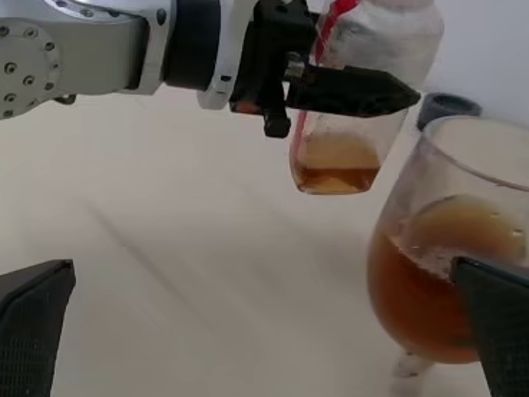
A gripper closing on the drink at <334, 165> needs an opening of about 51 mm.
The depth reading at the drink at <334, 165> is 333 mm.
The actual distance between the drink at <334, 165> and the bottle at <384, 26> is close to 92 mm.
